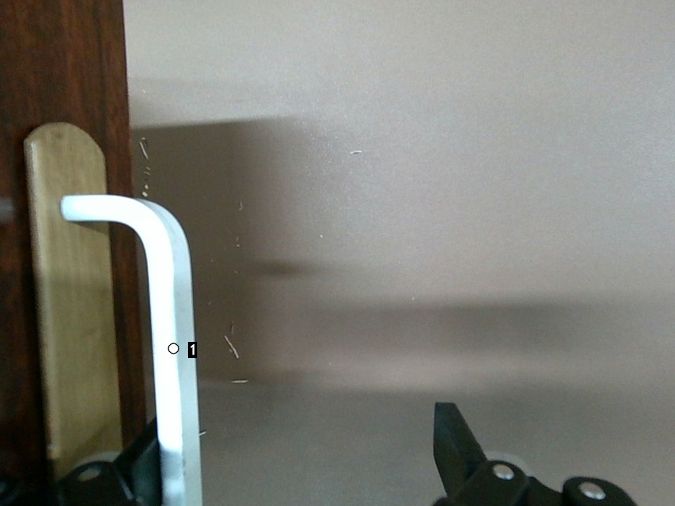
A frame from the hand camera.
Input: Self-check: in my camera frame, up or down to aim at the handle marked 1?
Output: Up.
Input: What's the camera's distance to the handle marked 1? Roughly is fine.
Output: Approx. 4 inches.
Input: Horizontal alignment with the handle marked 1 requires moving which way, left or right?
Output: Left.
